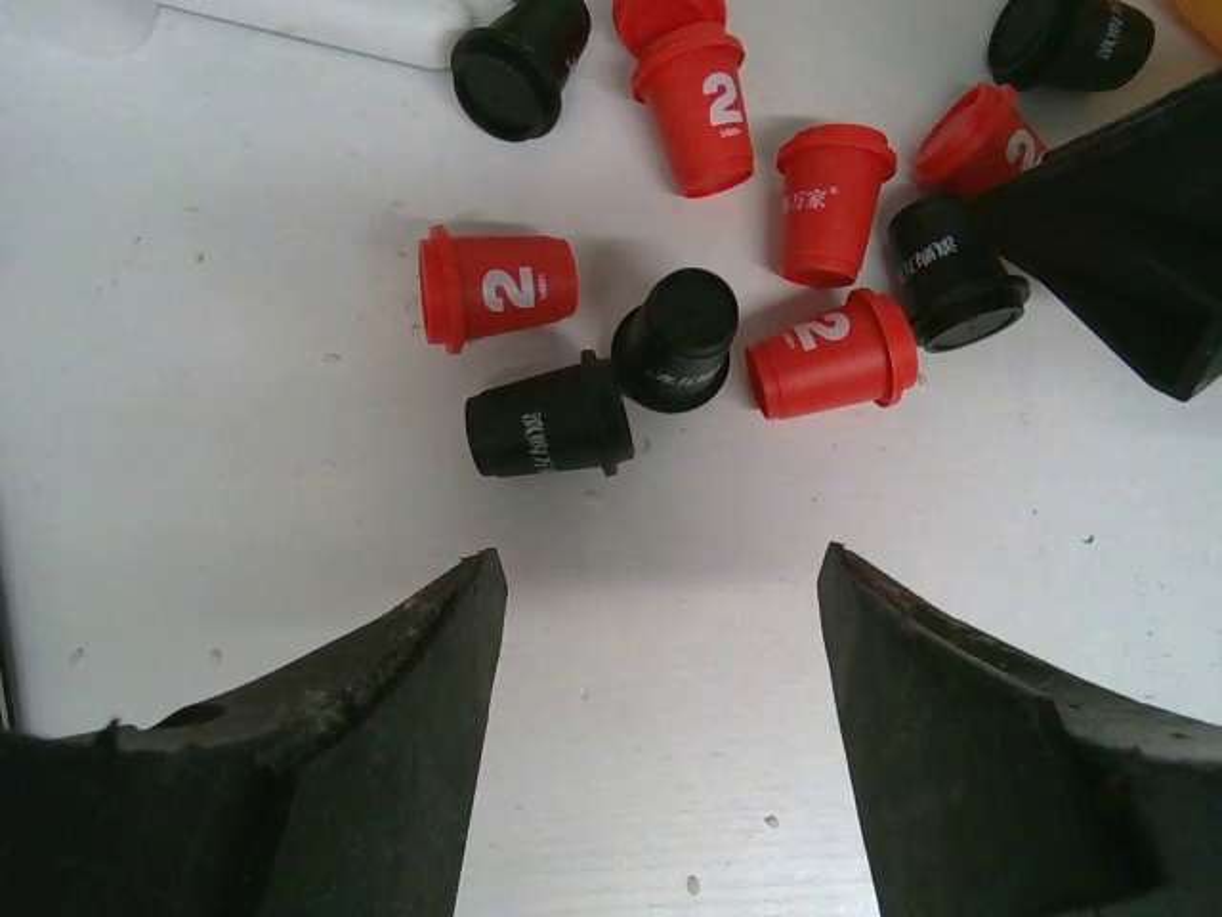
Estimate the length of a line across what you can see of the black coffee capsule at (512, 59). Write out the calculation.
Physical span: about 3.2 cm
Endpoints: (461, 40), (566, 79)
Span in the image = sqrt((566 - 461)^2 + (79 - 40)^2) = 112 px
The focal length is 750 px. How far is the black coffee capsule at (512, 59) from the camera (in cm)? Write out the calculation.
Depth = focal length * physical span / span in the image = 750 * 3.2 / 112 = 21.4 cm
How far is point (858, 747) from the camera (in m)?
0.115
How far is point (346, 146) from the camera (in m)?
0.239
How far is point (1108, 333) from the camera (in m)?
0.183
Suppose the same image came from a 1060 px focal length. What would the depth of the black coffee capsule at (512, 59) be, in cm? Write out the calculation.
Depth = focal length * physical span / span in the image = 1060 * 3.2 / 112 = 30.3 cm
